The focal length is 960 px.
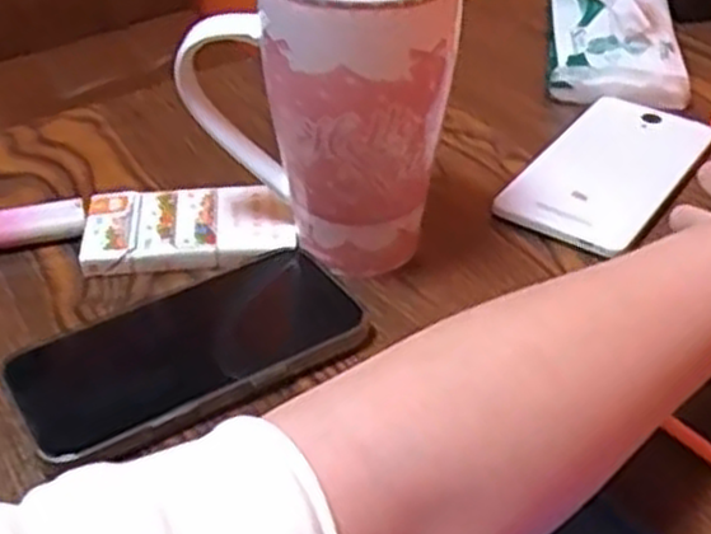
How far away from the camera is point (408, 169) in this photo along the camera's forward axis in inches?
17.20

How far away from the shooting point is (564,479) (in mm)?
291

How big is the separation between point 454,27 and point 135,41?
3.649 ft

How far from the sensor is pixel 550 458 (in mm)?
281

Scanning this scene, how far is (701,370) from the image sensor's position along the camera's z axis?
13.19 inches

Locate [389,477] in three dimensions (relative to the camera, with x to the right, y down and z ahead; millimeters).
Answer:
(9, 54, 253)

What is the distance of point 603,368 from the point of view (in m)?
0.29

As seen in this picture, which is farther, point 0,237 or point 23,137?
point 23,137

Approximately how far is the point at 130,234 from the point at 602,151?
27.1 centimetres

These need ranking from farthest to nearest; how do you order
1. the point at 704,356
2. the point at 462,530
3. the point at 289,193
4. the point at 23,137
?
the point at 23,137 > the point at 289,193 > the point at 704,356 > the point at 462,530

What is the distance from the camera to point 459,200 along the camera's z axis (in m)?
0.53

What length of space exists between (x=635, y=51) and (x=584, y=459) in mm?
391

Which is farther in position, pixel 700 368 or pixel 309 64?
pixel 309 64

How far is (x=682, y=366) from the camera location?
0.32 m

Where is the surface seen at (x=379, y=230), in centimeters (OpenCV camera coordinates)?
(1.2, -1.8, 45.8)

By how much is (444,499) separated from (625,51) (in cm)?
43.4

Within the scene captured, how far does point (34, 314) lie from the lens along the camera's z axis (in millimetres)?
450

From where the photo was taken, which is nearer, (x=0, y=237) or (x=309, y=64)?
(x=309, y=64)

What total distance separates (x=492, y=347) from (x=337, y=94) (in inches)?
6.25

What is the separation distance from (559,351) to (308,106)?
0.17 meters

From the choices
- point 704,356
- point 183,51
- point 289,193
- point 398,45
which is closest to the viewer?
point 704,356

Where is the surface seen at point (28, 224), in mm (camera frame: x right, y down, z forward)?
(-167, -22, 496)

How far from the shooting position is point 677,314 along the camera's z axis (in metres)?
0.31
